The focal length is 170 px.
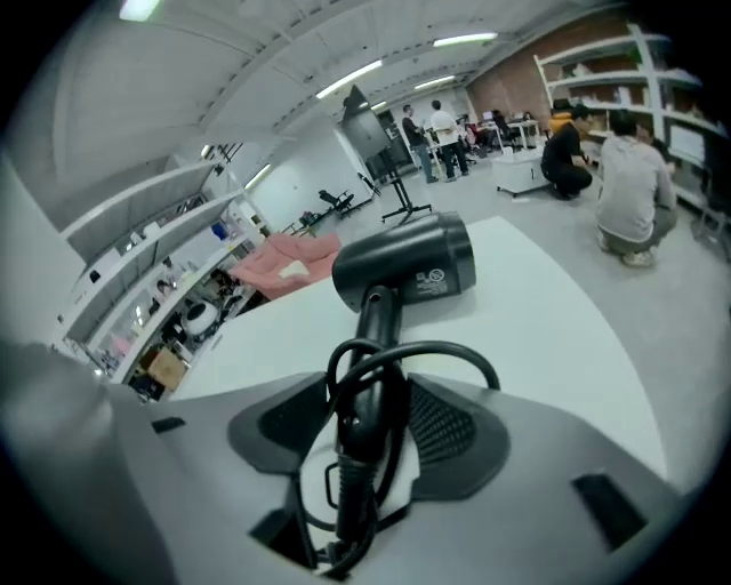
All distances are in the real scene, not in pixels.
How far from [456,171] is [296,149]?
4050 mm

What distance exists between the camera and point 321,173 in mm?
4172

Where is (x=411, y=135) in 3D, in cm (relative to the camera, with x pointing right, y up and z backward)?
(91.8, 317.4, -280.6)

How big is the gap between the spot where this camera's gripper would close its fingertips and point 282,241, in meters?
1.609

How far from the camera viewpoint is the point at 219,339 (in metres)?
0.321

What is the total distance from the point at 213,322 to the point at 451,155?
429.5 centimetres

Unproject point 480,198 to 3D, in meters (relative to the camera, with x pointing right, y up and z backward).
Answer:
(1.460, 1.178, -1.848)

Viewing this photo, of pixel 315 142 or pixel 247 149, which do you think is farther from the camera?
pixel 315 142

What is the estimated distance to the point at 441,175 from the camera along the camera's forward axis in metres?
3.208

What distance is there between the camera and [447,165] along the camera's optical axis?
2769 mm

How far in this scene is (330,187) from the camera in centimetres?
443.8

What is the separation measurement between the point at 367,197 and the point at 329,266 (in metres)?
4.214

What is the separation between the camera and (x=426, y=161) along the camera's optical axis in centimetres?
306.0

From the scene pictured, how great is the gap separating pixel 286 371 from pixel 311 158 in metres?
5.413

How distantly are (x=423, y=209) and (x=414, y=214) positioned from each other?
14.5cm

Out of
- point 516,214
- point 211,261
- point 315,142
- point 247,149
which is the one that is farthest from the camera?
point 315,142

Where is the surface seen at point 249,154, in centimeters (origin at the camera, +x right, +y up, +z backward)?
(-290.3, 333.0, -313.2)

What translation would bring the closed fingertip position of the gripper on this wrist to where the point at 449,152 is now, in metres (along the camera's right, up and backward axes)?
(1.580, 2.674, -2.506)

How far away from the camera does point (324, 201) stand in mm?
4698

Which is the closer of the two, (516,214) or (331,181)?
(516,214)

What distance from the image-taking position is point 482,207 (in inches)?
65.90

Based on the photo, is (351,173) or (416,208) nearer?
(416,208)

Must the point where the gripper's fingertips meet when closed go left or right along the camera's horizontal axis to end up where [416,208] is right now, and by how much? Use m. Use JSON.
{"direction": "right", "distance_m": 0.683}

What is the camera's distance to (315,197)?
15.088 ft

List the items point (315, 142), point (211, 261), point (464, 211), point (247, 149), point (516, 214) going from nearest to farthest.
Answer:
point (211, 261), point (516, 214), point (464, 211), point (247, 149), point (315, 142)

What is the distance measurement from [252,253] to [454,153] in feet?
12.596
